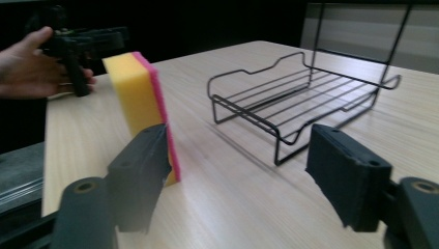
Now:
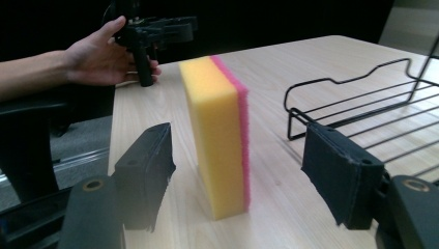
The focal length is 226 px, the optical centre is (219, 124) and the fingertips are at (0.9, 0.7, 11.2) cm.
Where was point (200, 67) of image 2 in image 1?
[121, 60]
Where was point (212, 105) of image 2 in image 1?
[129, 84]
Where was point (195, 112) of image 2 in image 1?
[116, 91]
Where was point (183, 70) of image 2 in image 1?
[107, 63]
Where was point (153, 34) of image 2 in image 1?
[83, 43]
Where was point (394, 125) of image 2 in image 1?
[299, 104]
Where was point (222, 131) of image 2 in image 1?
[141, 106]
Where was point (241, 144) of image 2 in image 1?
[161, 117]
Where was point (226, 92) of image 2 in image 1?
[139, 73]
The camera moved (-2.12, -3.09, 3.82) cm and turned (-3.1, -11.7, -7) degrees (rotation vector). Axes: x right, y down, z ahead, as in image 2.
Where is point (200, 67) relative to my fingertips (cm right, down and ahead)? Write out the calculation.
In image 1: (121, 60)
Lens distortion: small
Without the rotation = (121, 60) rotated by (3.1, 11.7, 7) degrees = (179, 43)
Shift in y = 43 - 67 = -24 px
Pixels from centre = 43 - 124 = -81 px
Depth = (focal length · move down - pixels from centre · move ahead) / shift = (226 · (-3.09) - (-81) · 3.82) / (-24) = (-698.34 - (-309.42)) / (-24) = -388.92 / (-24) = 16.2 cm
Right of the camera = (x - centre x) · depth / focal length = (200 - 219) · 16.2 / 226 = -1.4 cm
Down from the camera = (y - centre y) · depth / focal length = (67 - 124) · 16.2 / 226 = -4.1 cm
From the fingertips = (right, down, depth) - fingertips = (-1.4, -4.1, 16.2) - (0.9, 0.7, 11.2) = (-2.3, -4.8, 5.0) cm
Between the fingers? no
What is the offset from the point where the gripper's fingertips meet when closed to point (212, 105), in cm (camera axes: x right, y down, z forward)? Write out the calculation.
In image 1: (129, 84)
Lens distortion: small
Without the rotation = (129, 84) rotated by (3.1, 11.7, 7) degrees = (184, 66)
Shift in y = 66 - 105 = -39 px
Pixels from centre = 66 - 124 = -58 px
Depth = (focal length · move down - pixels from centre · move ahead) / shift = (226 · (-3.09) - (-58) · 3.82) / (-39) = (-698.34 - (-221.56)) / (-39) = -476.78 / (-39) = 12.2 cm
Right of the camera = (x - centre x) · depth / focal length = (212 - 219) · 12.2 / 226 = -0.4 cm
Down from the camera = (y - centre y) · depth / focal length = (105 - 124) · 12.2 / 226 = -1.0 cm
From the fingertips = (right, down, depth) - fingertips = (-0.4, -1.0, 12.2) - (0.9, 0.7, 11.2) = (-1.3, -1.7, 1.0) cm
Between the fingers? maybe
